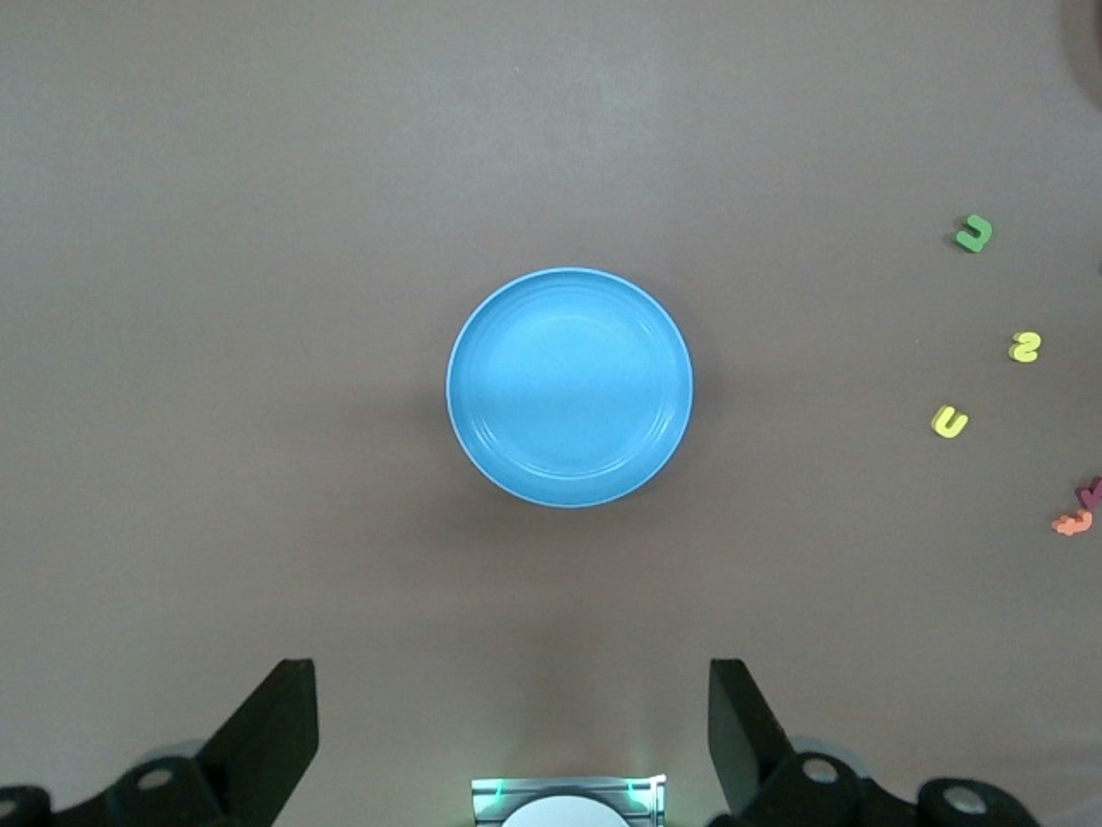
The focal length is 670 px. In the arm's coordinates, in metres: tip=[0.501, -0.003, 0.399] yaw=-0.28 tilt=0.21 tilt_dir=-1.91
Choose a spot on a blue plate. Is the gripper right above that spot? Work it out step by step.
Blue plate: pixel (569, 369)
Going straight down, the gripper lands at: (549, 353)
Offset right in the picture ≈ 0.016 m
Offset up in the picture ≈ -0.013 m
Picture right, in the arm's axes = (cos(yaw), sin(yaw)) = (cos(-0.28), sin(-0.28)) = (0.961, -0.276)
Picture up, in the arm's axes = (-sin(yaw), cos(yaw)) = (0.276, 0.961)
Move = offset right · picture right + offset up · picture up = 0.016 · (0.961, -0.276) + (-0.013) · (0.276, 0.961) = (0.012, -0.017) m
New position = tip + move = (0.501, -0.003) + (0.012, -0.017) = (0.513, -0.020) m
Distance to move = √(0.012² + (-0.017)²) = 0.021 m
Lined up (within 0.02 m)? 0.021 ≥ 0.02, so no
